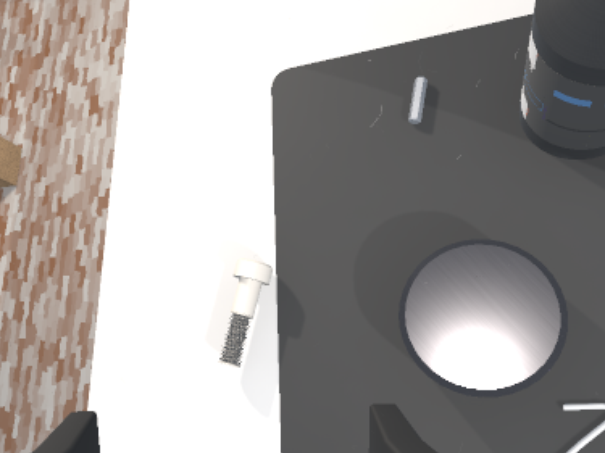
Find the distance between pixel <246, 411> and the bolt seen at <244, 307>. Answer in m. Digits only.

0.069

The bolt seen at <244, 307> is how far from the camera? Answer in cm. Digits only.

35.4

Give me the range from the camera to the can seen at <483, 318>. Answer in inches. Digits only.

11.7

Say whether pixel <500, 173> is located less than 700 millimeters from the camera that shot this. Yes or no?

yes

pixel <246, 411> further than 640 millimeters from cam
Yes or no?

no

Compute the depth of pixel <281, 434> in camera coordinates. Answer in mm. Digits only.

344

